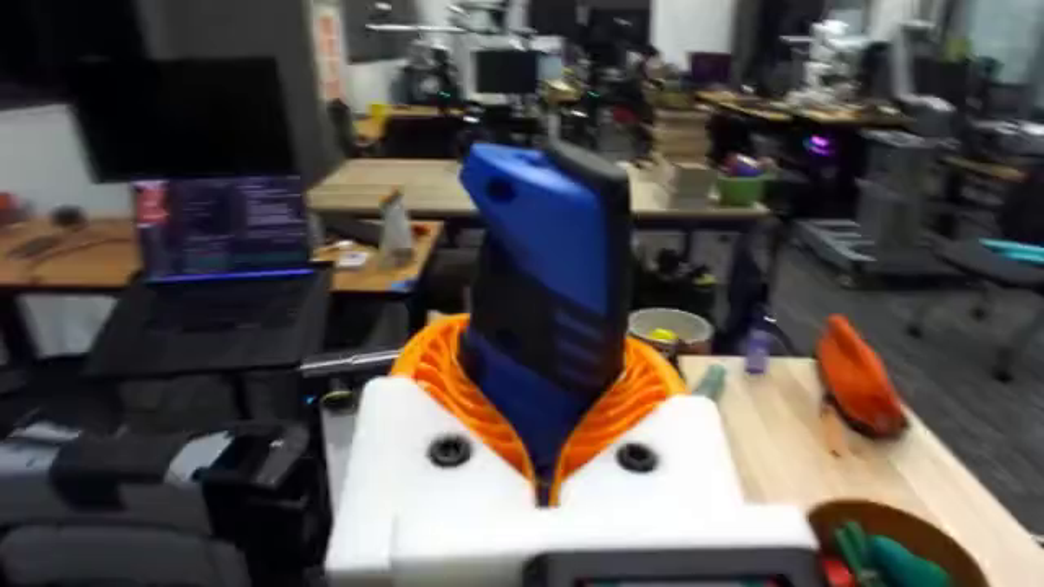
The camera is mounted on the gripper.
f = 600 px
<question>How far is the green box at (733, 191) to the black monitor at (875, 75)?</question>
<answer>2979 mm</answer>
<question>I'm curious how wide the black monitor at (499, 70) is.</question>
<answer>315 mm</answer>
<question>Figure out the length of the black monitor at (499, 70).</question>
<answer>453 mm</answer>
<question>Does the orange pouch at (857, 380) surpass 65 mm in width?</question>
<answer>yep</answer>
